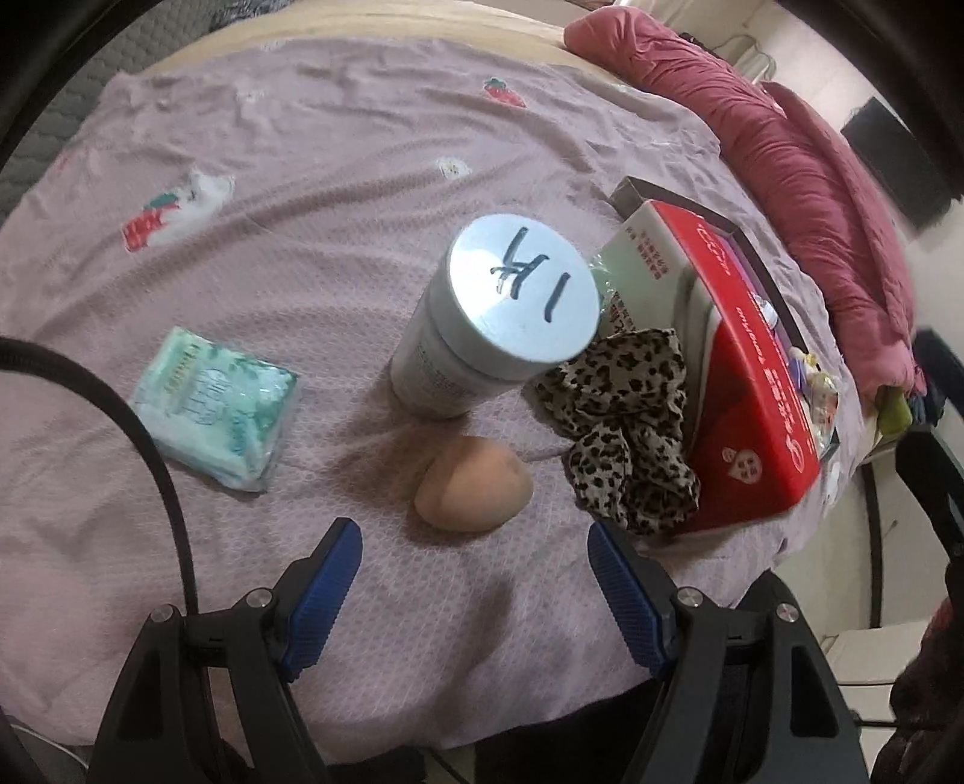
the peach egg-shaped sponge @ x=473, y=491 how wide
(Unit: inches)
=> Approx. 1.8 in
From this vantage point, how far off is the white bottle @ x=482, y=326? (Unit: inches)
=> Approx. 3.5 in
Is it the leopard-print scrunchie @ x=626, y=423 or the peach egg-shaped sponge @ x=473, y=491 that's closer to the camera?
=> The peach egg-shaped sponge
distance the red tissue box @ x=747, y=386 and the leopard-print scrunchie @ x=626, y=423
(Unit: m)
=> Approx. 0.066 m
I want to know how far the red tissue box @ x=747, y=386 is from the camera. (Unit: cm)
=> Approx. 13.7 cm
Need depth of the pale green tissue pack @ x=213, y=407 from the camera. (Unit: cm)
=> Approx. 12.1 cm
